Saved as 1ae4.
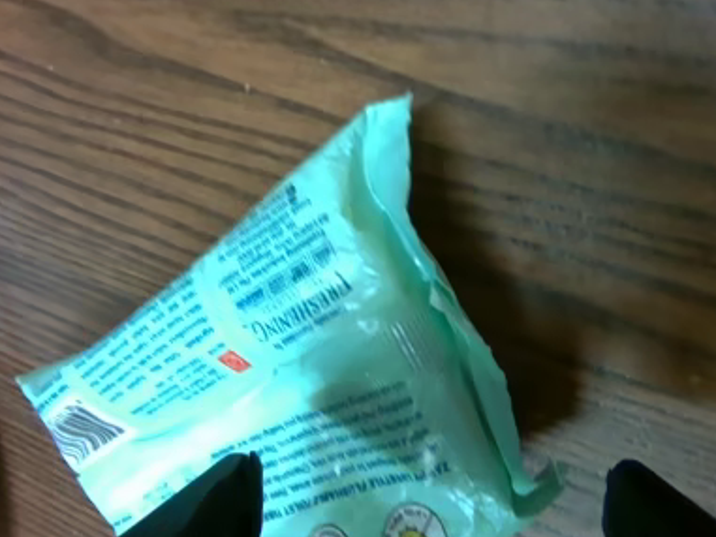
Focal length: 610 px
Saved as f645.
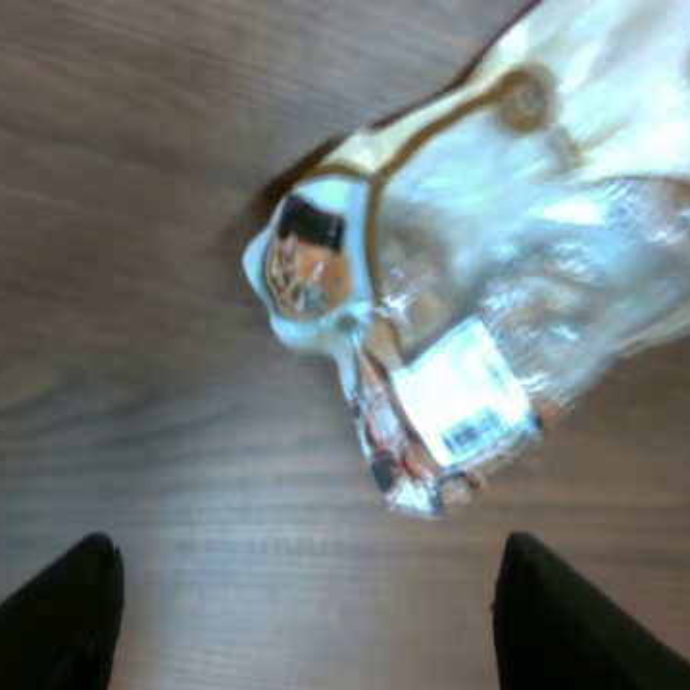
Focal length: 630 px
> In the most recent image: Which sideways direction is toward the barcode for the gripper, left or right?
right
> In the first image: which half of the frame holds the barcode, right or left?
left
